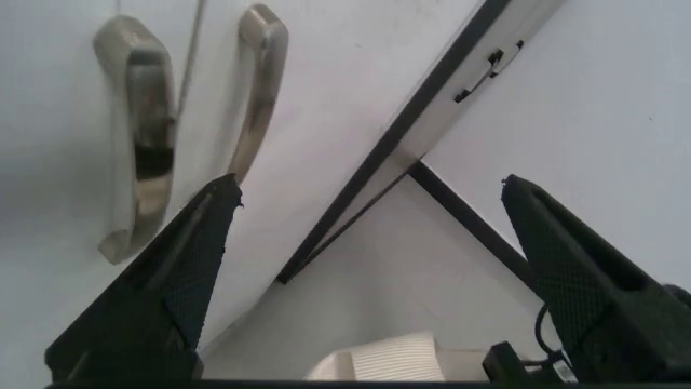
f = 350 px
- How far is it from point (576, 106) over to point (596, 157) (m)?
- 0.146 m.
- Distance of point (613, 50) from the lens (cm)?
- 81.2 cm.
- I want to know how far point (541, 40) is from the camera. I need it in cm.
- 88.0 cm.
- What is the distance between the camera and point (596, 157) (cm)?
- 91.0 cm.
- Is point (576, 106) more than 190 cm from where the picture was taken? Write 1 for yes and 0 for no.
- 0
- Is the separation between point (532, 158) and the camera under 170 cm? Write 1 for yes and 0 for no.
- 1
